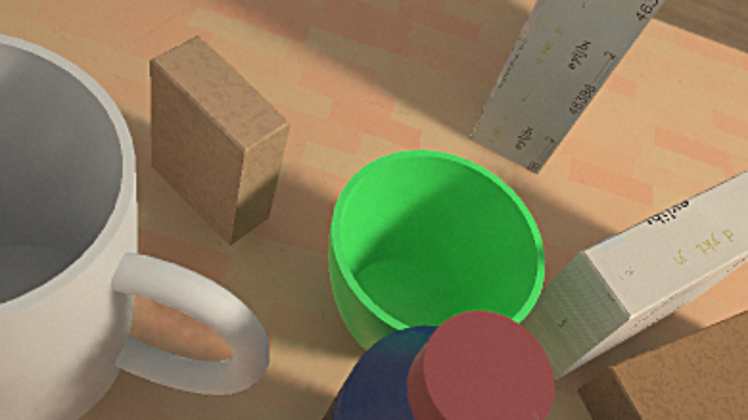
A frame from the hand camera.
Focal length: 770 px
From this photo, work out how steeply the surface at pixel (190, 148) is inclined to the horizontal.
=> 90°
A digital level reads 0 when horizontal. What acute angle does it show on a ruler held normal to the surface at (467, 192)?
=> 9°
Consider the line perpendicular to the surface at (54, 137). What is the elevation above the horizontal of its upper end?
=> 1°
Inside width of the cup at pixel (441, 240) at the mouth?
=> 2.6 in
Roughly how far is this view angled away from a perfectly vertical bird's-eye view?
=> 35°
